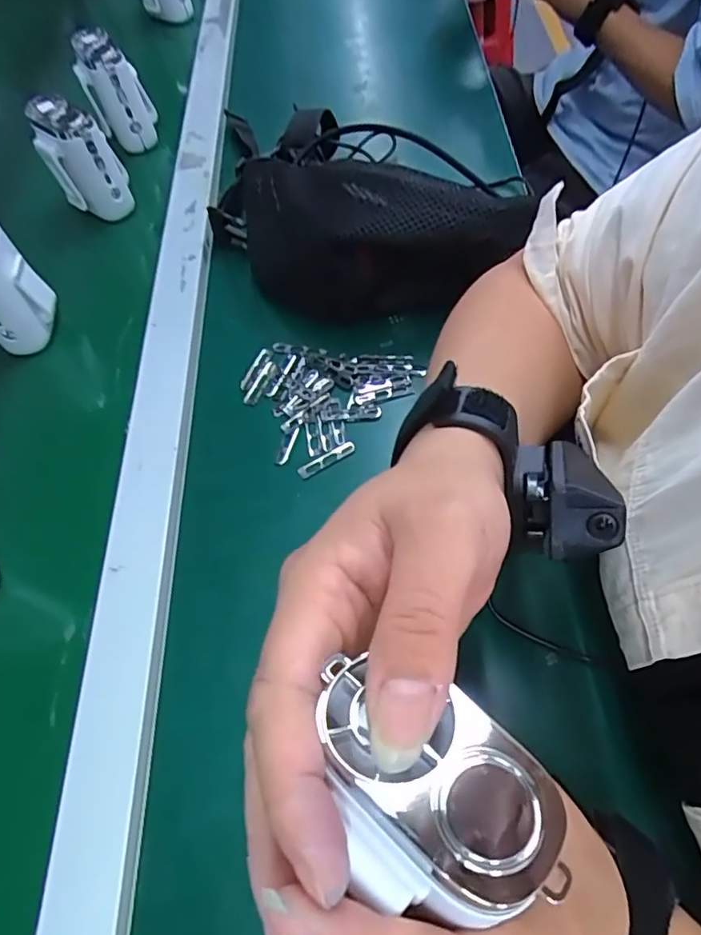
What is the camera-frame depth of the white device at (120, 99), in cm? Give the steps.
Opposite edges: (82, 29), (146, 152)
True span across the view ≈ 14.0 cm
Span in pixels = √((146 − 82)² + (152 − 29)²) = 139 px
Focal length ≈ 550 px
Distance = focal length × true span ÷ span in pixels = 550 × 14.0 ÷ 139 = 55.4 cm
